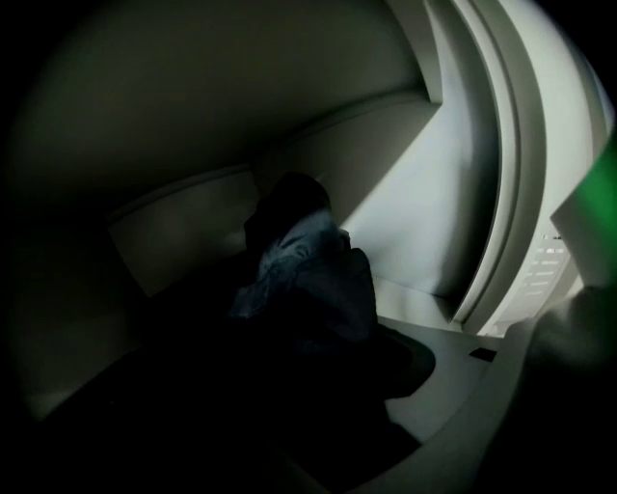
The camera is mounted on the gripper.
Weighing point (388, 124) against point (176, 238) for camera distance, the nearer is point (388, 124).
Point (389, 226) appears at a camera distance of 5.5 in.
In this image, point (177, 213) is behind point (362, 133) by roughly 3.4 in.
